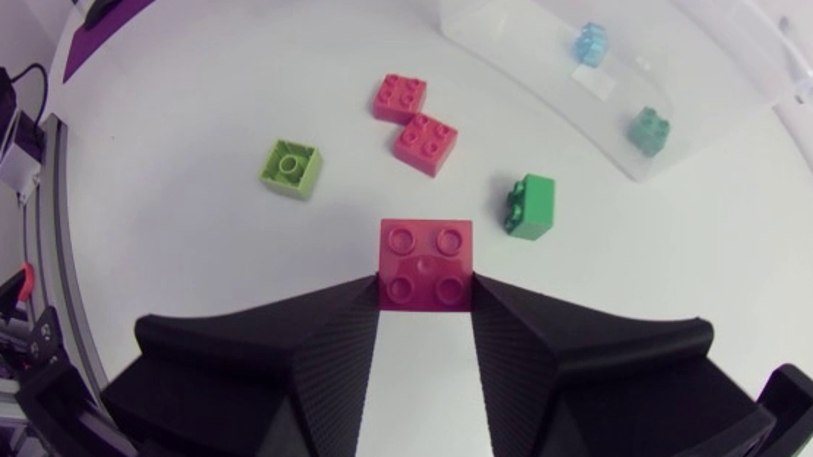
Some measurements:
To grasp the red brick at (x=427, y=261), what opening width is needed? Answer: 3.0 centimeters
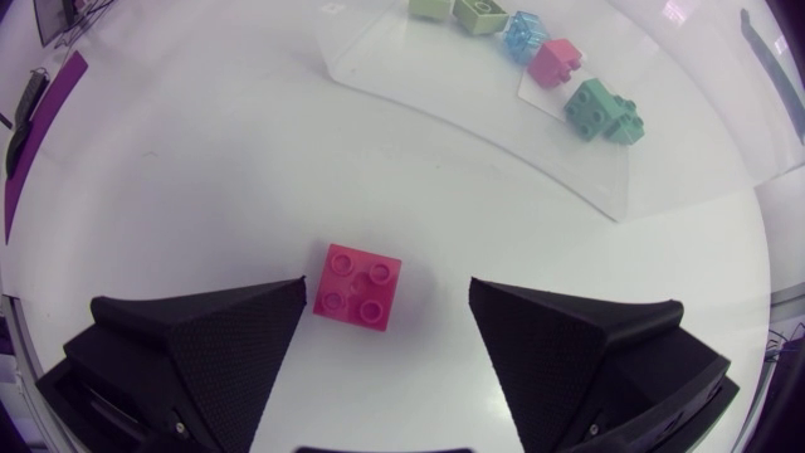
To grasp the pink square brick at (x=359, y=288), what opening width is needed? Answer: 3.2 centimeters
